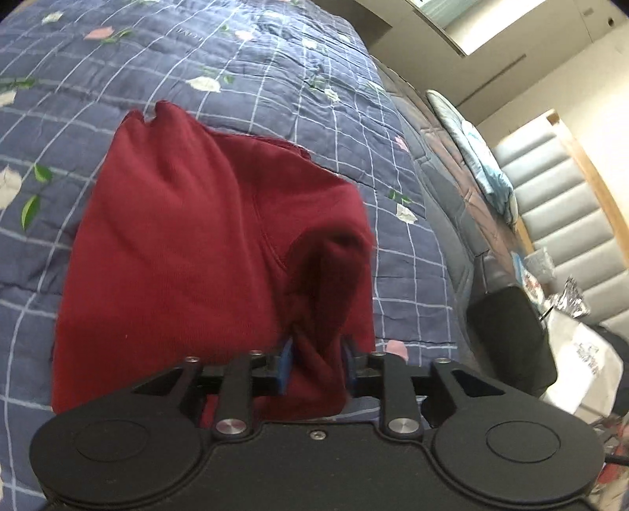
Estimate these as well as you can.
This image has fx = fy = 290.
Is the spot at pixel (x=423, y=98) or is the dark red knit garment at (x=189, y=251) the farther one from the camera? Reply in plain English.
That would be the spot at pixel (x=423, y=98).

Is the spot at pixel (x=263, y=219) or is the blue checked quilt at (x=274, y=90) the farther one from the camera? Reply in plain English.
That would be the blue checked quilt at (x=274, y=90).

Is the spot at pixel (x=308, y=57) or is the spot at pixel (x=207, y=320) the farther one from the camera? Reply in plain English.
That would be the spot at pixel (x=308, y=57).

Is the spot at pixel (x=546, y=115) or is the spot at pixel (x=165, y=89) the farther one from the camera? Reply in plain English.
That would be the spot at pixel (x=546, y=115).

How far does the camera sit from the spot at pixel (x=385, y=184), in mm? Roughly is fine. Reply in plain English.
447 mm from the camera.

So how far is the blue checked quilt at (x=274, y=90) from the dark red knit garment at (x=189, y=251), in mm? Roughly is fine. Reply in plain English.
Straight line: 337 mm.

Length of the straight line joining the spot at pixel (x=308, y=57) and the spot at pixel (x=385, y=184), in mm? Roughly is fine. Reply in plain English.
~361 mm

